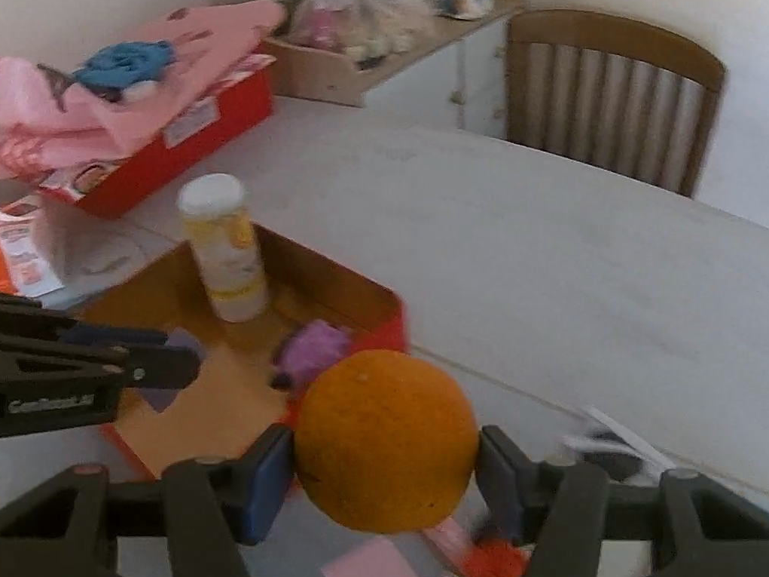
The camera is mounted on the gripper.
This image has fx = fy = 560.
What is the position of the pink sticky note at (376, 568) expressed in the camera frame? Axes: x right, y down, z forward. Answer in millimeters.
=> (-5, 139, 276)
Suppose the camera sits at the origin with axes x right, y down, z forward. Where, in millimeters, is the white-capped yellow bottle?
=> (-112, -61, 348)
